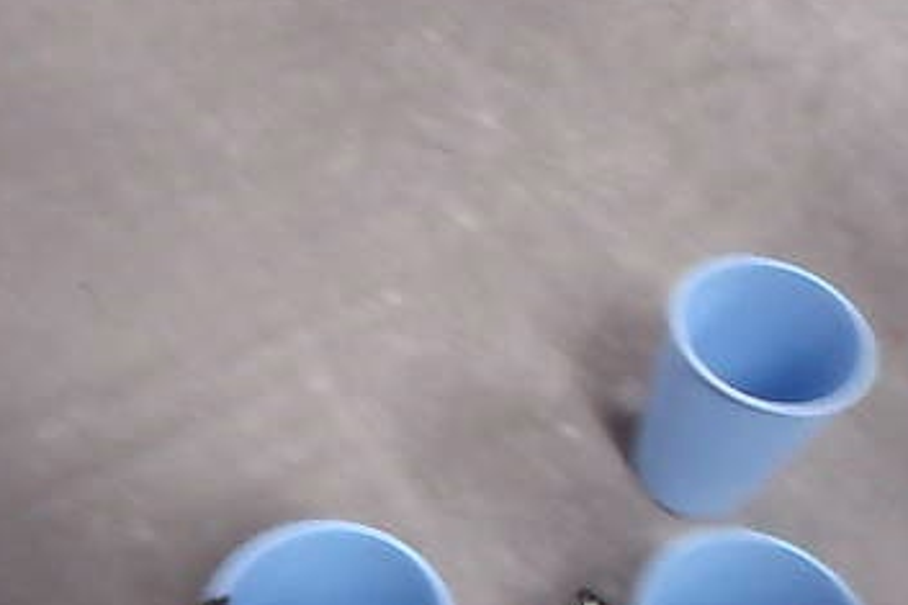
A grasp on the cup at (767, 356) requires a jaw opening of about 77 mm.
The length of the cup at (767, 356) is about 121 mm.
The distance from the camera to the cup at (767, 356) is 525 mm.
